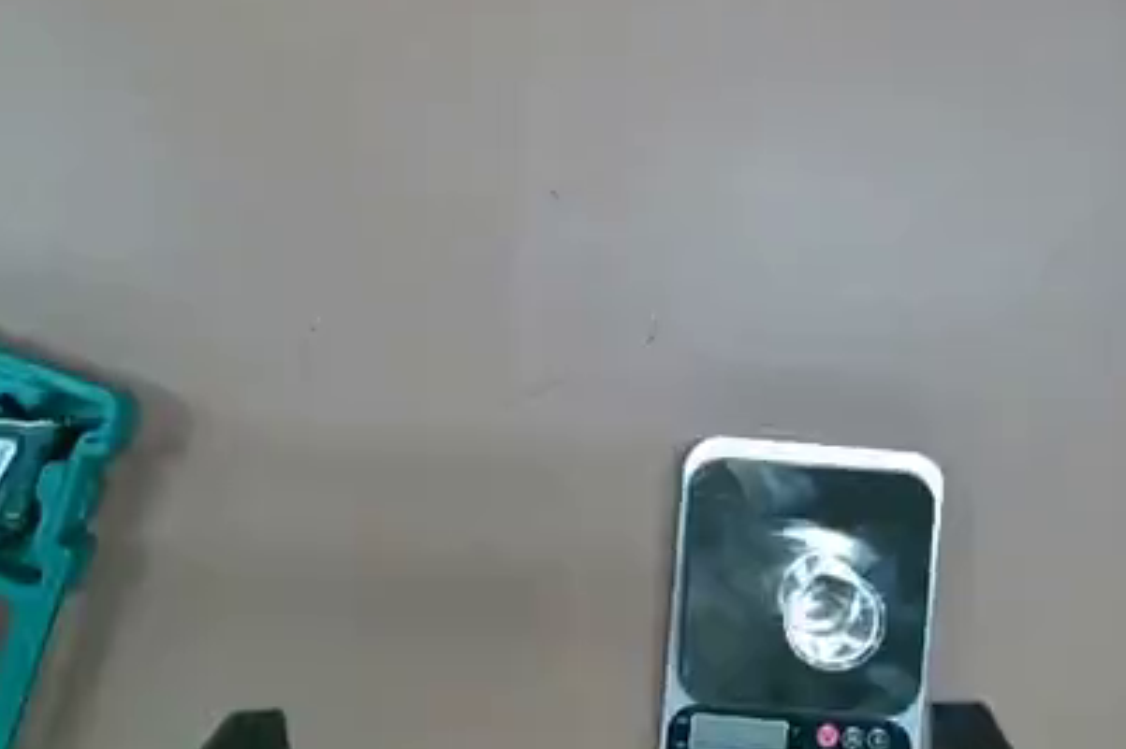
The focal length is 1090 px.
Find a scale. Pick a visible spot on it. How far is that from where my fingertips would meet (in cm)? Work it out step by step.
Where the fingertips would meet: at (620, 710), depth ~ 15.6 cm
Scale: at (804, 537), depth ~ 60.7 cm
Forward = object depth - fingertip depth = 60.7 - 15.6 = 45.1 cm
Right of the fingertips ~ 7.8 cm
Down from the fingertips ~ 6.1 cm
Distance = sqrt(forward**2 + right**2 + down**2) = sqrt(45.1**2 + 7.8**2 + 6.1**2) = 46.2 cm
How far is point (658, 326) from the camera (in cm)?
63.1
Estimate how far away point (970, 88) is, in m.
0.632
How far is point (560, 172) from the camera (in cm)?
62.9
